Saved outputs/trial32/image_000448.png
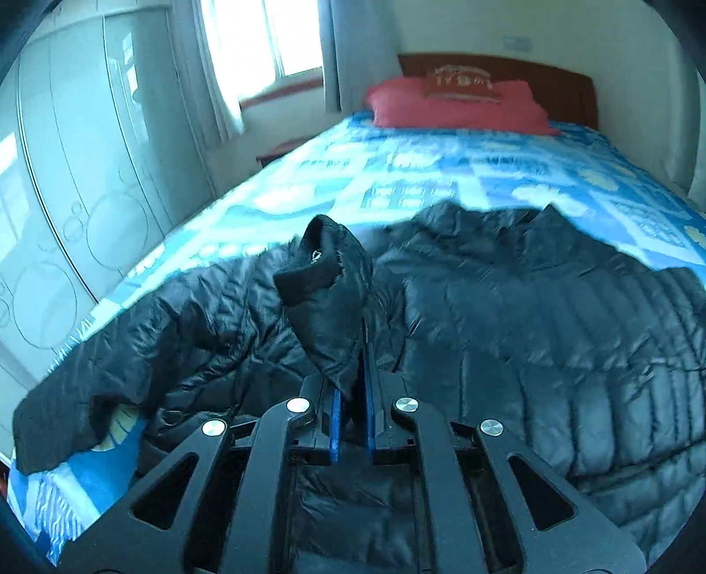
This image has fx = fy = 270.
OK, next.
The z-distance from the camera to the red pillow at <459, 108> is 86 cm.
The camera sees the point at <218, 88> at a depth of 127 cm.
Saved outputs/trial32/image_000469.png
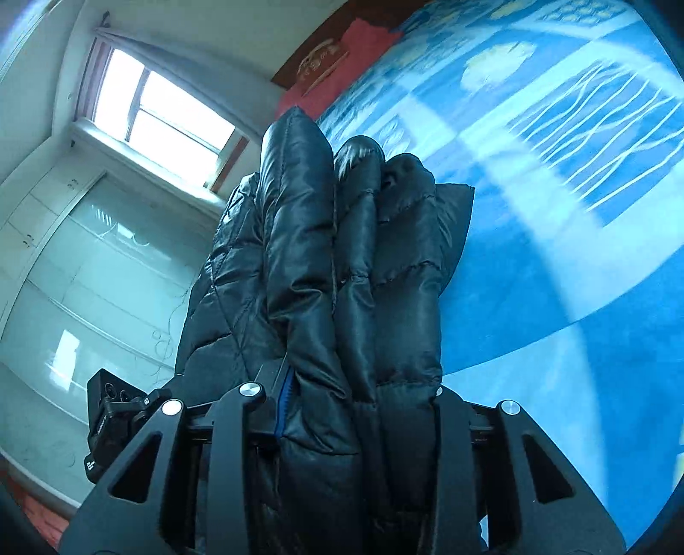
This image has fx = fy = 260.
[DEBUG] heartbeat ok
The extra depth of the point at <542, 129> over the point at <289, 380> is 5 cm.
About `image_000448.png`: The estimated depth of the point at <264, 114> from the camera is 149 cm.
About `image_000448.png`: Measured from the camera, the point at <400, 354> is 18 cm away.
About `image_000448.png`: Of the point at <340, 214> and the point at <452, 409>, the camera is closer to the point at <452, 409>.
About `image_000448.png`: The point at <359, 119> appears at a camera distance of 115 cm.
